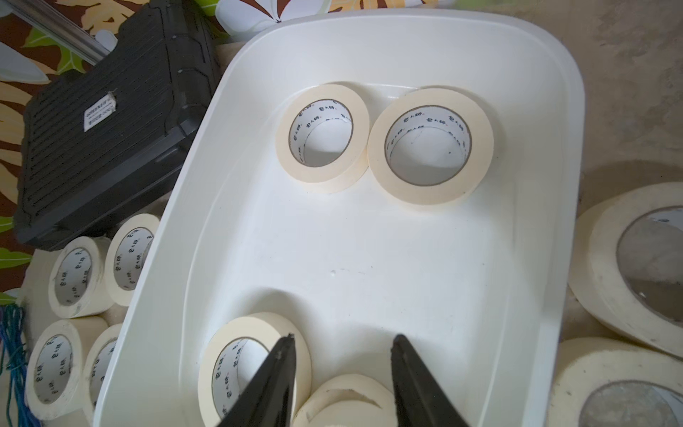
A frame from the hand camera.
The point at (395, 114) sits 25.1 cm from the camera.
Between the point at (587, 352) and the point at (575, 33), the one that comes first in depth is the point at (587, 352).
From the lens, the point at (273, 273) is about 29.6 cm away.
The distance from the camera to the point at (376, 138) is 25.2 cm.
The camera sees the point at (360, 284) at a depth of 26.2 cm.
